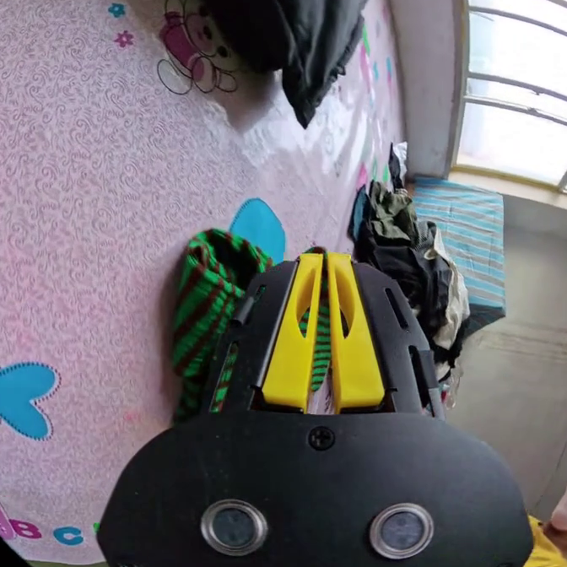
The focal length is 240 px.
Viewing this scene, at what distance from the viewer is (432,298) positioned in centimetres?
86.7

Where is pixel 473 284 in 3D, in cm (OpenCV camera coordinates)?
(154.8, 4.8, 155.2)

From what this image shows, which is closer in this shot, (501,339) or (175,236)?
(175,236)

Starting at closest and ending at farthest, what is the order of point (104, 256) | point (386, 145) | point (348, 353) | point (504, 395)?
point (348, 353)
point (104, 256)
point (386, 145)
point (504, 395)

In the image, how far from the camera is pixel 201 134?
0.20m

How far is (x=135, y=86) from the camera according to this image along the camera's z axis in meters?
0.13

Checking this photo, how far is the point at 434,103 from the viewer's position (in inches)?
49.60

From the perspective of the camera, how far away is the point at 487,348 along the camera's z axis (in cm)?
183.9

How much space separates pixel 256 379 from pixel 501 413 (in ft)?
10.01

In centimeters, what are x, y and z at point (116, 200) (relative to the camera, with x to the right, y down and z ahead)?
(-13.0, -5.9, 15.2)

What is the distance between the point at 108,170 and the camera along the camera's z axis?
139 millimetres

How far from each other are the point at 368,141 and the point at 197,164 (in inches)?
28.62

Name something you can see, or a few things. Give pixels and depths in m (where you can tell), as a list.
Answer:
- green striped long sleeve (202, 303): 0.207 m
- pink patterned bed cover (57, 185)

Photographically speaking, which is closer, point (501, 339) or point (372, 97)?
point (372, 97)

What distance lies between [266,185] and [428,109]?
1.99 meters

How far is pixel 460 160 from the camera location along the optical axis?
1824mm

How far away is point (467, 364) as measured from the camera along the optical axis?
188.5 cm

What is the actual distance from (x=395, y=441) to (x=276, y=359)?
0.04 m
